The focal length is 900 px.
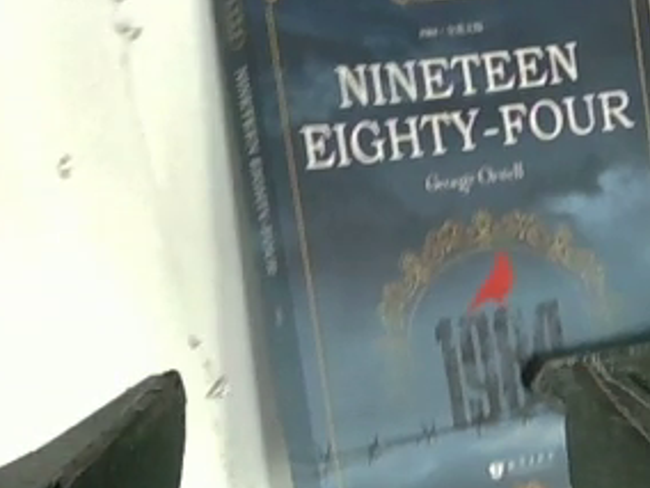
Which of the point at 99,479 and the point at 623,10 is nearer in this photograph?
the point at 99,479

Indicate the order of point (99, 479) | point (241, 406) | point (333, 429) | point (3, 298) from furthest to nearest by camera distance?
point (241, 406) > point (333, 429) > point (3, 298) > point (99, 479)

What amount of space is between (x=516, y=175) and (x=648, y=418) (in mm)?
199

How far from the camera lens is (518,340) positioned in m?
0.304

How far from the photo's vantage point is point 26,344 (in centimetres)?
26.0

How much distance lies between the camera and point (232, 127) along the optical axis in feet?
0.996

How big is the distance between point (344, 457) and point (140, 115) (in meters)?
0.126

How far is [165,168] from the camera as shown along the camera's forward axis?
0.944ft

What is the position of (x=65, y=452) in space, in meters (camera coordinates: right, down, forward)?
(-0.031, 0.025, 0.107)

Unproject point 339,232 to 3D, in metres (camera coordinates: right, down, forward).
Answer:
(0.005, -0.003, 0.292)

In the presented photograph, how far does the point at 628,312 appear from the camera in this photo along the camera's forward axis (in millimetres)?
312

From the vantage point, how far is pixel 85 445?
4.31 inches

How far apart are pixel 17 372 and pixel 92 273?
36 mm

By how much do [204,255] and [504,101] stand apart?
0.114 meters

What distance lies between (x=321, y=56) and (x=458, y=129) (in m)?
0.052

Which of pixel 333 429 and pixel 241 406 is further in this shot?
pixel 241 406

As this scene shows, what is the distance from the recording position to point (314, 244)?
0.953 ft

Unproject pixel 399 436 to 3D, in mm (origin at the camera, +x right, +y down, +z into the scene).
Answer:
(25, 64, 294)

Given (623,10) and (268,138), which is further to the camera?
(623,10)

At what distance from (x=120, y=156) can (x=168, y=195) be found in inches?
0.79

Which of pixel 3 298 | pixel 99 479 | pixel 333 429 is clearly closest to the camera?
pixel 99 479

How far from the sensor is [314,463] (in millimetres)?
288

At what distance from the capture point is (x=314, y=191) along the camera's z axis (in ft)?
0.956
